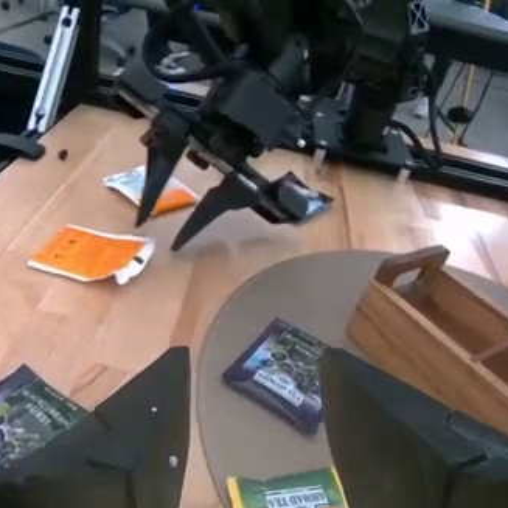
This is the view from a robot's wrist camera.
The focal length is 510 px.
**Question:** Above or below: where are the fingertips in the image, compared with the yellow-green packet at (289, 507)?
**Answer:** In the image, the fingertips are above the yellow-green packet at (289, 507).

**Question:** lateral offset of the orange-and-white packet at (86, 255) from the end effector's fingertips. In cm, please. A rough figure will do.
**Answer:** Approximately 11 cm left.

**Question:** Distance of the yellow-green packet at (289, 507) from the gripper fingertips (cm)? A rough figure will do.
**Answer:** Approximately 17 cm.

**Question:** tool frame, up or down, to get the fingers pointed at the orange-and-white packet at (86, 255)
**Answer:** Move down.

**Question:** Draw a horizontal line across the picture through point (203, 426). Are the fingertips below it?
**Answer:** No.

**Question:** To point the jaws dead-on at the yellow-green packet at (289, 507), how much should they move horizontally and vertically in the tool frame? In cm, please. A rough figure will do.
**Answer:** The gripper should go 3 cm right and 13 cm down.

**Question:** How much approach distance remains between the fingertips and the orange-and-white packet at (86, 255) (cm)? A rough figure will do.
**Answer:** 27 cm from the fingertips.

